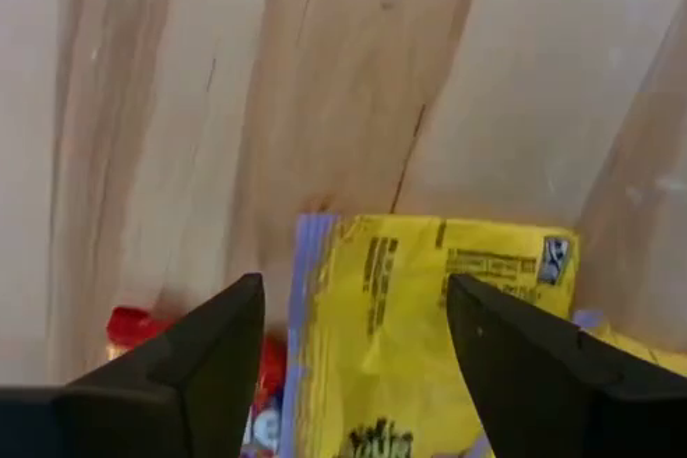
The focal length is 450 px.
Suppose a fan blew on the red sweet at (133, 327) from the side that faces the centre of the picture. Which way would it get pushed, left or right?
left
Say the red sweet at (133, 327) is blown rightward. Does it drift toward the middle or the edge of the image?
the middle
